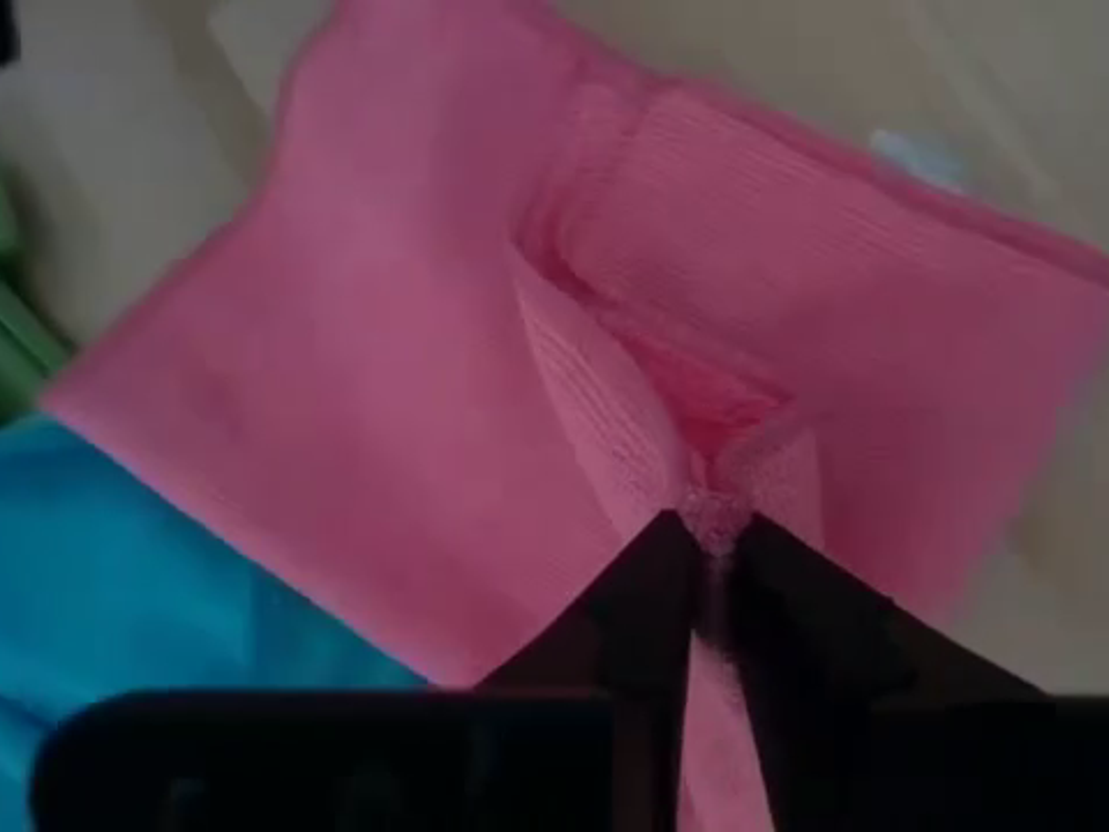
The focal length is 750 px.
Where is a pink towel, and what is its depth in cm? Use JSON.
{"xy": [569, 308], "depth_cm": 14.9}
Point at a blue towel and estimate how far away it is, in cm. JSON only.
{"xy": [86, 602], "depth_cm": 17.3}
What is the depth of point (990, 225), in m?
0.141
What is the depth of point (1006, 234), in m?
0.140
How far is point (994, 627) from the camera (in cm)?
15.2
